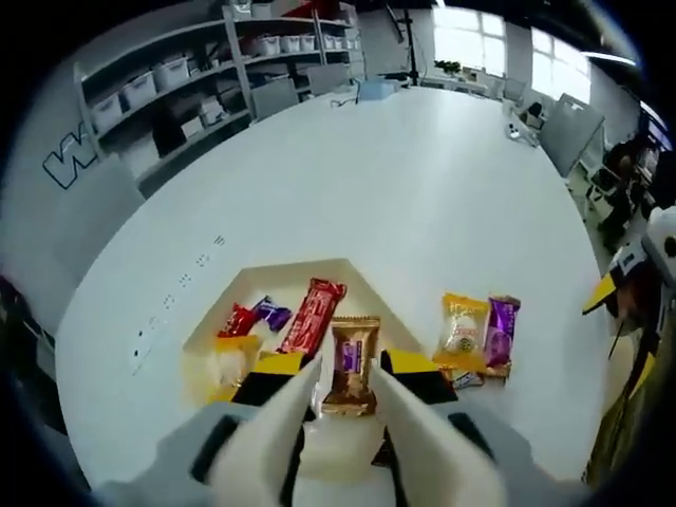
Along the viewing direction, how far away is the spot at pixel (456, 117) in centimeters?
approx. 59.8 centimeters

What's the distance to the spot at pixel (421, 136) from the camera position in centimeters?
approx. 47.3 centimeters

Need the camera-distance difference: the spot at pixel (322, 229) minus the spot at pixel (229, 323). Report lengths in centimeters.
approx. 9.6 centimeters

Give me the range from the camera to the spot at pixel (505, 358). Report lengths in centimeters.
approx. 13.7 centimeters

